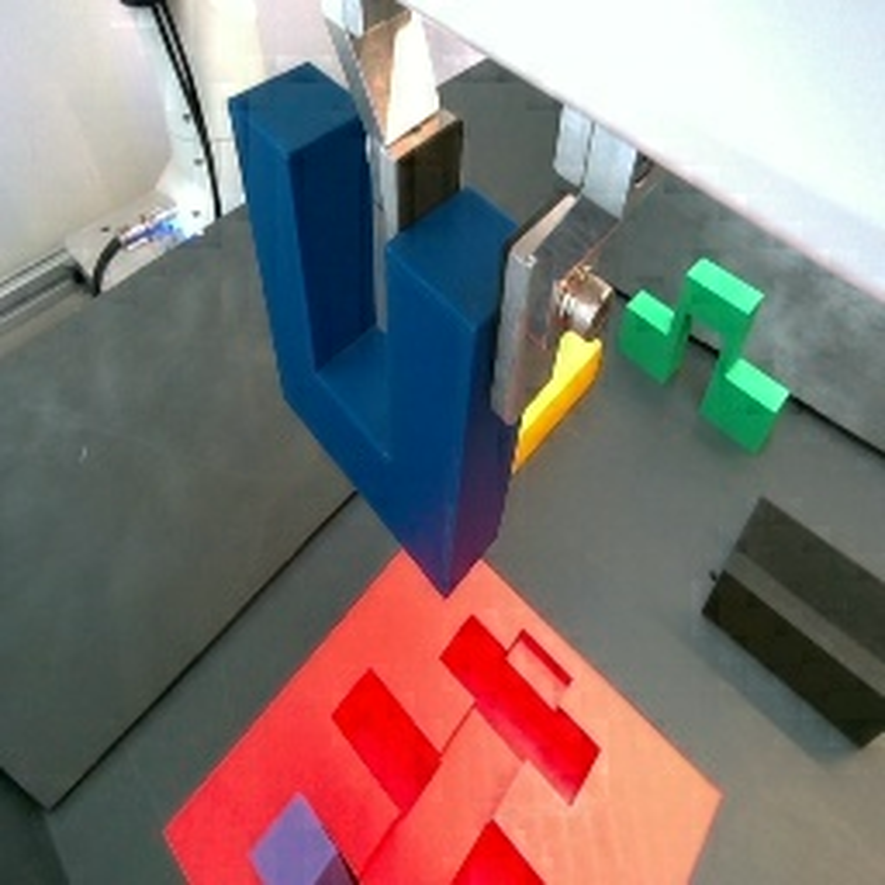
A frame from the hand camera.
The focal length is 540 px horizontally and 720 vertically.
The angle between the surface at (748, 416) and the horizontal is 90°.
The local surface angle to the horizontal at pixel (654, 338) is 90°.
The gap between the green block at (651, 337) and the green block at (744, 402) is 0.035 meters.
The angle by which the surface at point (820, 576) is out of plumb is 42°.
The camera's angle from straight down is 42°.
